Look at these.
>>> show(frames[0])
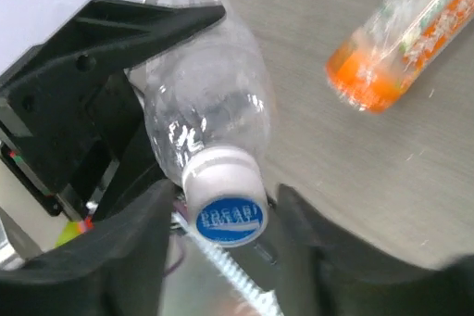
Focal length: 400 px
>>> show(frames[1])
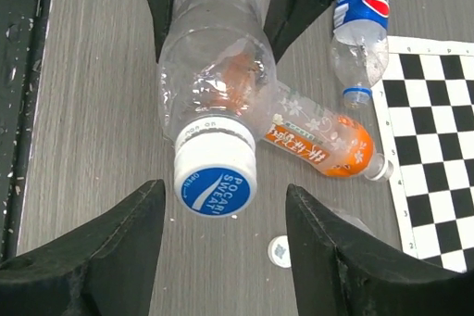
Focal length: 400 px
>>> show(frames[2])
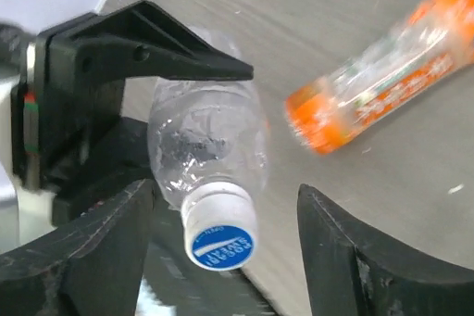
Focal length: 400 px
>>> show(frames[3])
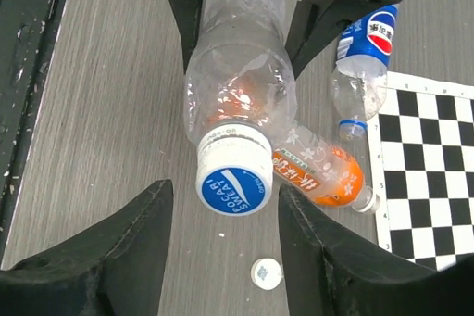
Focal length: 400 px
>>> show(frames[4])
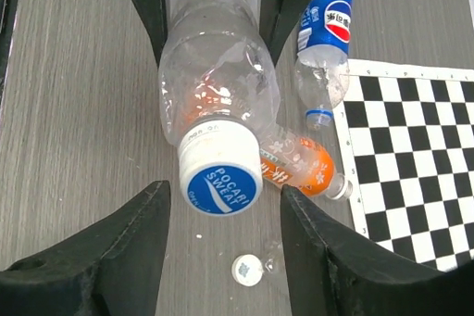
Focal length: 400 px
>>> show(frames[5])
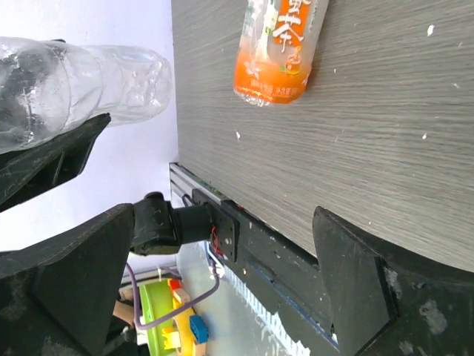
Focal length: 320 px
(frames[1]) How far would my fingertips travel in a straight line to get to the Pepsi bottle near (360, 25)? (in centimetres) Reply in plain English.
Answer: The straight-line distance between the gripper tips and the Pepsi bottle near (360, 25) is 36.2 cm.
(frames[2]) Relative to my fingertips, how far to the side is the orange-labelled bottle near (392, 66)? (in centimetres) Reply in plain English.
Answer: Seen from the wrist camera, the orange-labelled bottle near (392, 66) is offset from the fingertips by 12.9 cm right.
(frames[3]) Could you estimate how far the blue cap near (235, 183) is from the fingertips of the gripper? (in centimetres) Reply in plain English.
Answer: Distance from the claw tips to the blue cap near (235, 183) is estimated at 0.6 cm.
